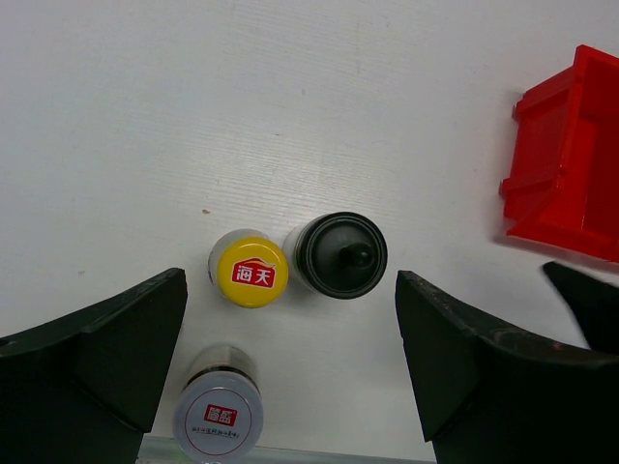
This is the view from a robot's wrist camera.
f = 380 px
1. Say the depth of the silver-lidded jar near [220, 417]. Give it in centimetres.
25.2 cm
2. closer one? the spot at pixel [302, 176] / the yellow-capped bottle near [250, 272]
the yellow-capped bottle near [250, 272]
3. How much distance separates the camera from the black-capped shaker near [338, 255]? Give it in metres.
0.255 m
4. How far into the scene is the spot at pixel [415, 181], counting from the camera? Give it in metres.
0.390 m
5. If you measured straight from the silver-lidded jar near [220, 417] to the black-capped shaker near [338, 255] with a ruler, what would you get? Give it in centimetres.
13.4 cm
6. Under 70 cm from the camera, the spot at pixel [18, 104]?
yes
